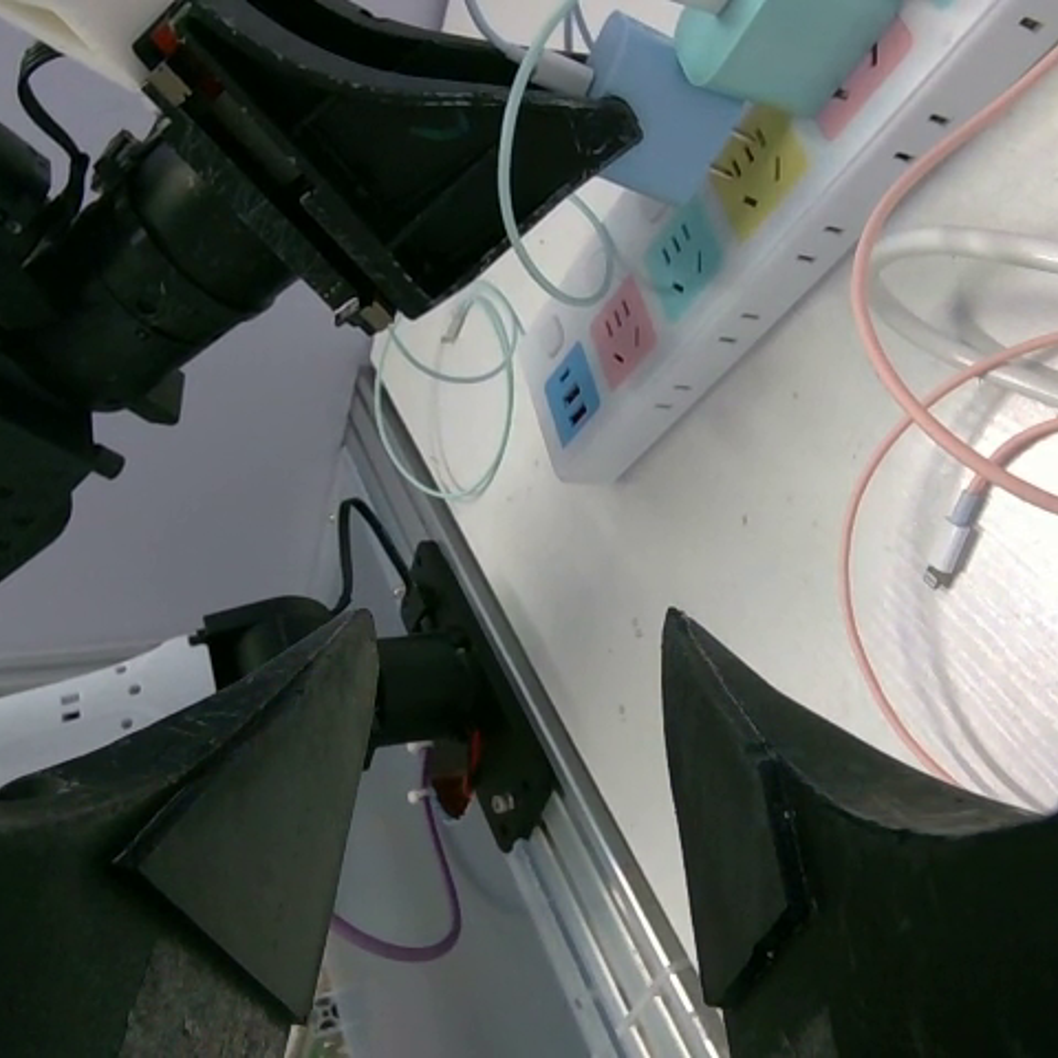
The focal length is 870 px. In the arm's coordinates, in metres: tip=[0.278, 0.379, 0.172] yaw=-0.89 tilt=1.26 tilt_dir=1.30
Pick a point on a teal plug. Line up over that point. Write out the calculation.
Teal plug: at (781, 54)
Where the gripper would land: (1055, 601)
Offset right in the picture ≈ -0.036 m
Offset up in the picture ≈ 0.145 m
Picture right, in the arm's axes = (cos(yaw), sin(yaw)) = (cos(-0.89), sin(-0.89)) = (0.629, -0.777)
Picture up, in the arm's axes = (-sin(yaw), cos(yaw)) = (0.777, 0.629)
Move = offset right * picture right + offset up * picture up = -0.036 * (0.629, -0.777) + 0.145 * (0.777, 0.629) = (0.090, 0.119) m
New position = tip + move = (0.278, 0.379) + (0.090, 0.119) = (0.368, 0.498) m
Length of the move = sqrt(0.090^2 + 0.119^2) = 0.149 m
Lined up to begin with (within 0.02 m)? 0.149 >= 0.02, so no
